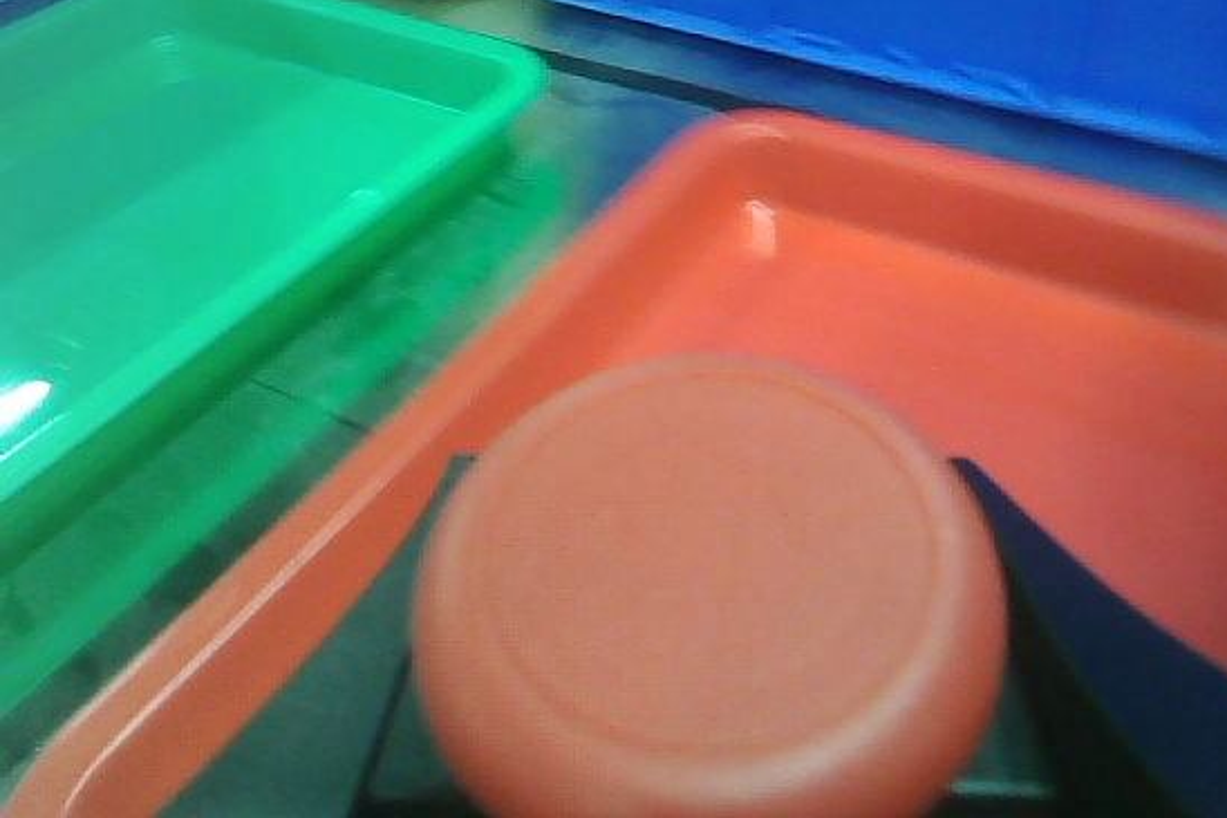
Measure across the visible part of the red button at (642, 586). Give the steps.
Physical span: about 4.3 cm
Edge pixels: (419, 586), (1001, 586)
Span in pixels = 1001 - 419 = 582 px
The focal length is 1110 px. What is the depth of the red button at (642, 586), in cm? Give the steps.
Distance from the camera = focal length * physical span / span in pixels = 1110 * 4.3 / 582 = 8.2 cm
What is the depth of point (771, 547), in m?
0.08
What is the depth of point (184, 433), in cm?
35.2
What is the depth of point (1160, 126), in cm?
44.4
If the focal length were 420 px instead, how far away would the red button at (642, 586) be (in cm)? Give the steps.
Distance from the camera = focal length * physical span / span in pixels = 420 * 4.3 / 582 = 3.1 cm
